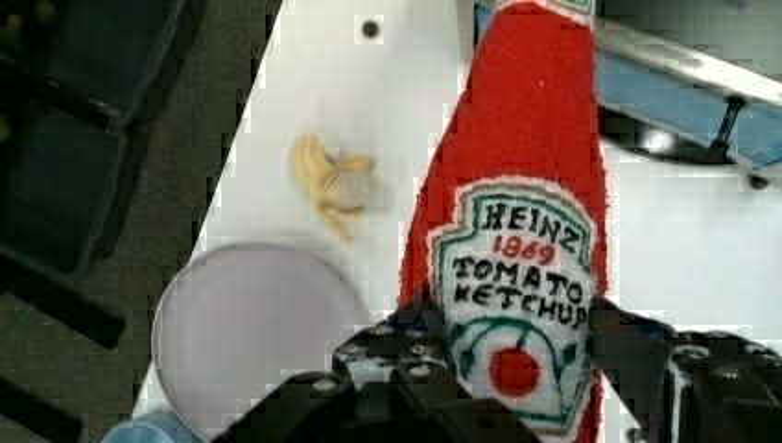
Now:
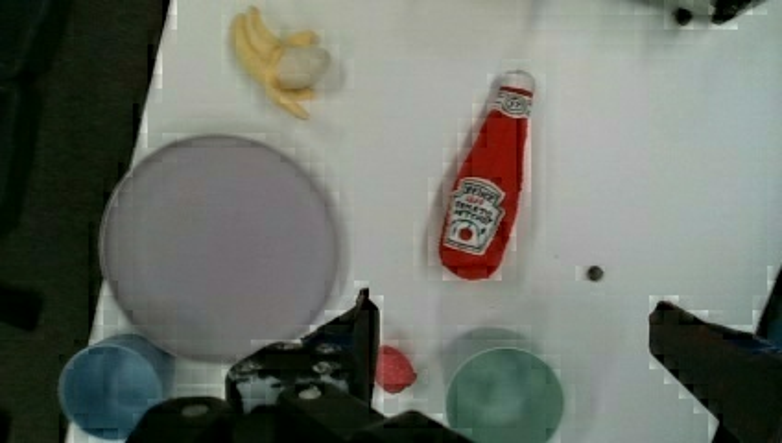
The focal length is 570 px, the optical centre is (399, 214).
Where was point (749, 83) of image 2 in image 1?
out of view
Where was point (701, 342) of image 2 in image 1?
on the gripper
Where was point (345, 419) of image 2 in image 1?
on the gripper
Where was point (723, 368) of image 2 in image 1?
on the gripper
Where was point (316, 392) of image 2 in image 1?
on the gripper
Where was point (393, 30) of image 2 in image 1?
out of view
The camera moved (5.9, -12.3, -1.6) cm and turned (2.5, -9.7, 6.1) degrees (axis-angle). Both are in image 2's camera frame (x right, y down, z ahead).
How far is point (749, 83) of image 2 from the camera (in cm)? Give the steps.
In image 1: out of view, so can't triangulate
Depth by eye ≈ 53.6 cm
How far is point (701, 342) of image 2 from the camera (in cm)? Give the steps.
In image 1: it moves with the camera, so can't triangulate
Depth by eye ≈ 14.4 cm
